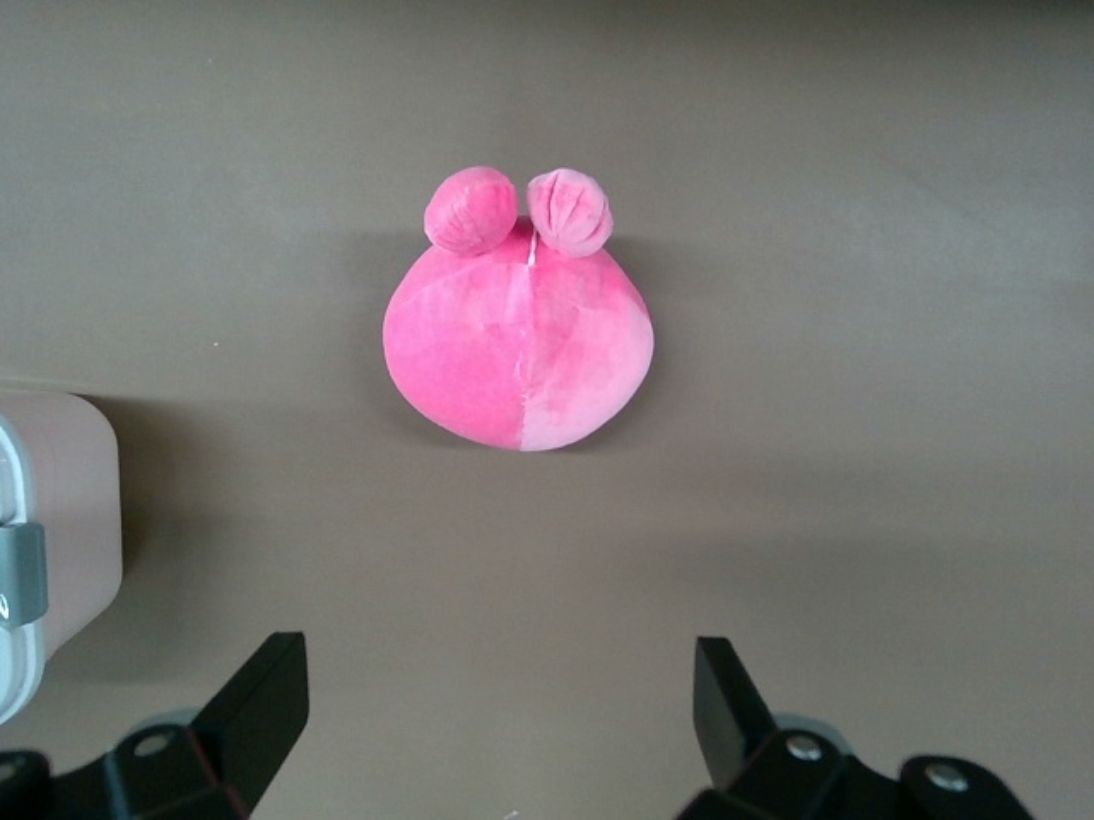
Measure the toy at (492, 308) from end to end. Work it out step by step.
True span ≈ 17.6 cm
Edge pixels: (389, 306), (647, 312)
Apparent span = √((647 - 389)² + (312 - 306)²) = 258 px
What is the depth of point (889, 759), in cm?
60.6
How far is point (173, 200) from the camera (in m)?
0.523
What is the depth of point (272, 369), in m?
0.544
